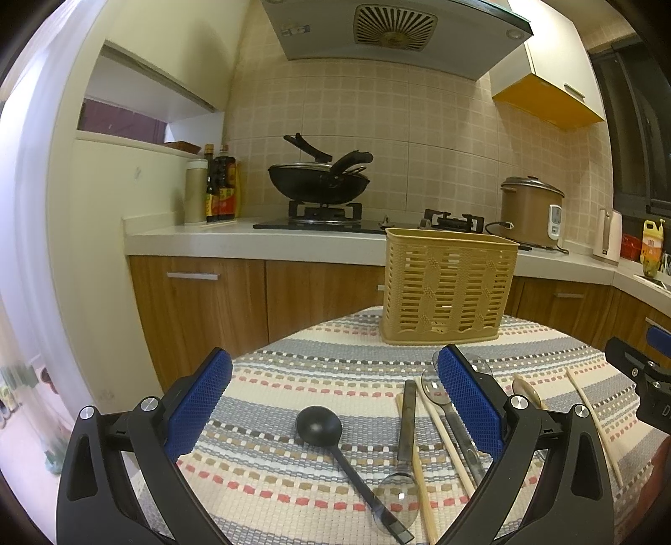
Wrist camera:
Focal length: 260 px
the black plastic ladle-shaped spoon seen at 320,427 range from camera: 17.9cm
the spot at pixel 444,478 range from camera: 13.6cm
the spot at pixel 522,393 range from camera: 20.0cm
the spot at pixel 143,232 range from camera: 54.2cm
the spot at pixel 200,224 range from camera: 67.3cm
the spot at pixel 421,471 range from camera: 14.7cm
